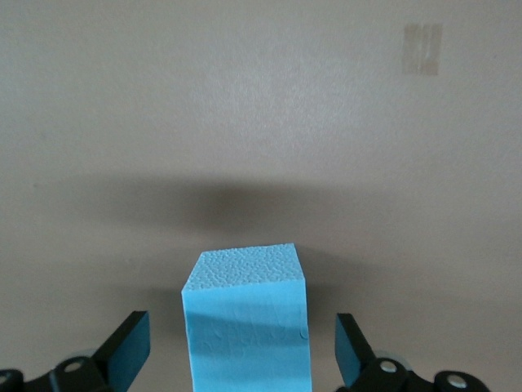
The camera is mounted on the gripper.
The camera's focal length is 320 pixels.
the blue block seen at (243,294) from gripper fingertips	0.8 in
